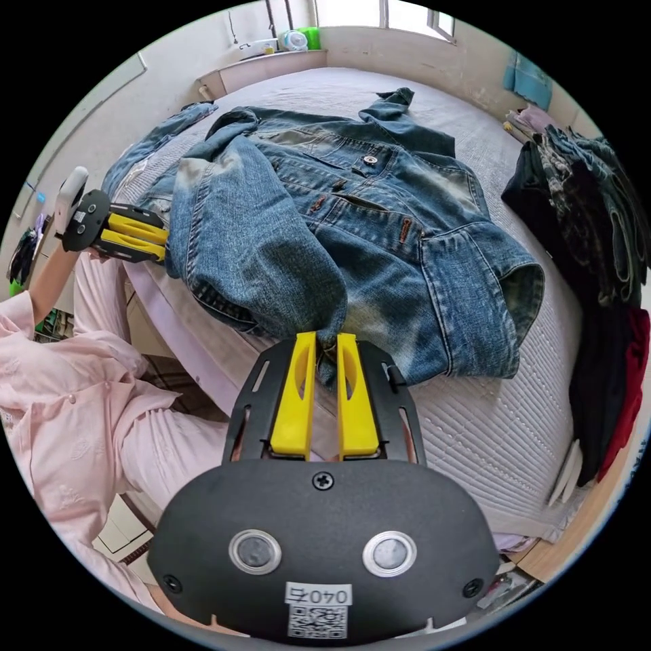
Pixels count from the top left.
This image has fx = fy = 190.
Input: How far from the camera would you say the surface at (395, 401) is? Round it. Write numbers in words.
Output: seven centimetres
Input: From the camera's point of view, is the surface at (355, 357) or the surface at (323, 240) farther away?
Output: the surface at (323, 240)
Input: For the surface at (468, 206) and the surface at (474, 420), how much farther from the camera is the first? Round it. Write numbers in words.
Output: three centimetres
